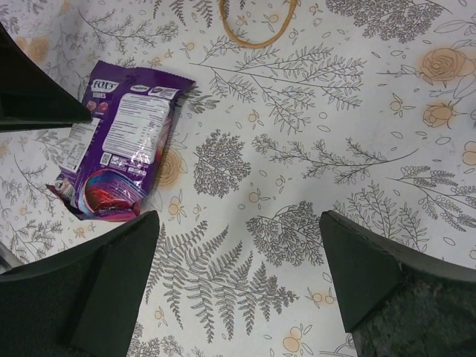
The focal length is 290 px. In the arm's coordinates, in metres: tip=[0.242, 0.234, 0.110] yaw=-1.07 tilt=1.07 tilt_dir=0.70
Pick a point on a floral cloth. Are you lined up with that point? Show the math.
Floral cloth: at (347, 117)
Going straight down, the gripper lands at: (282, 222)
Error right in the image ≈ 0.056 m
Error up in the image ≈ 0.084 m
Image right, in the arm's axes = (cos(yaw), sin(yaw)) = (cos(-1.07), sin(-1.07)) = (0.480, -0.877)
Image up, in the arm's axes = (-sin(yaw), cos(yaw)) = (0.877, 0.480)
Move = error right · image right + error up · image up = 0.056 · (0.480, -0.877) + 0.084 · (0.877, 0.480) = (0.101, -0.009) m
New position = tip + move = (0.242, 0.234) + (0.101, -0.009) = (0.343, 0.225) m
Length of the move = √(0.101² + (-0.009)²) = 0.101 m
Lined up (within 0.02 m)? 0.101 ≥ 0.02, so no
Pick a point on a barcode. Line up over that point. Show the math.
Barcode: at (106, 156)
Going straight down, the gripper lands at: (282, 222)
Error right in the image ≈ -0.160 m
Error up in the image ≈ 0.061 m
Image right, in the arm's axes = (cos(yaw), sin(yaw)) = (cos(-1.07), sin(-1.07)) = (0.480, -0.877)
Image up, in the arm's axes = (-sin(yaw), cos(yaw)) = (0.877, 0.480)
Move = error right · image right + error up · image up = -0.160 · (0.480, -0.877) + 0.061 · (0.877, 0.480) = (-0.023, 0.170) m
New position = tip + move = (0.242, 0.234) + (-0.023, 0.170) = (0.219, 0.404) m
Length of the move = √((-0.023)² + 0.170²) = 0.172 m
Lined up before the move (within 0.02 m)? 0.172 ≥ 0.02, so no
